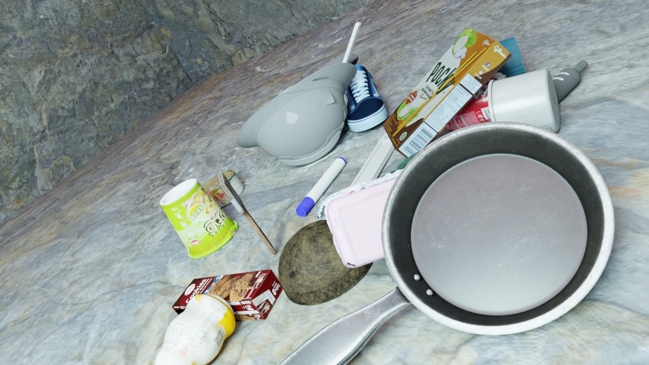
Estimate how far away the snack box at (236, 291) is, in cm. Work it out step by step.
Opposite edges: (174, 303), (280, 293)
Real size ≈ 13.5 cm
Apparent size = √((280 − 174)² + (303 − 293)²) = 106 px
Focal length ≈ 470 px
Distance from the camera = focal length × real size ÷ apparent size = 470 × 13.5 ÷ 106 = 59.9 cm
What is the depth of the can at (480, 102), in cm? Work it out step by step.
Opposite edges: (505, 75), (451, 130)
Real size ≈ 11.5 cm
Apparent size = √((505 − 451)² + (130 − 75)²) = 77 px
Distance from the camera = focal length × real size ÷ apparent size = 470 × 11.5 ÷ 77 = 70.2 cm
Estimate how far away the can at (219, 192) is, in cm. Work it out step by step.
Opposite edges: (211, 196), (238, 177)
Real size ≈ 6.8 cm
Apparent size = √((238 − 211)² + (196 − 177)²) = 33 px
Distance from the camera = focal length × real size ÷ apparent size = 470 × 6.8 ÷ 33 = 96.8 cm
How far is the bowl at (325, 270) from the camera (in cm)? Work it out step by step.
Opposite edges: (332, 234), (283, 288)
Real size ≈ 8.7 cm
Apparent size = √((332 − 283)² + (288 − 234)²) = 73 px
Distance from the camera = focal length × real size ÷ apparent size = 470 × 8.7 ÷ 73 = 56.0 cm
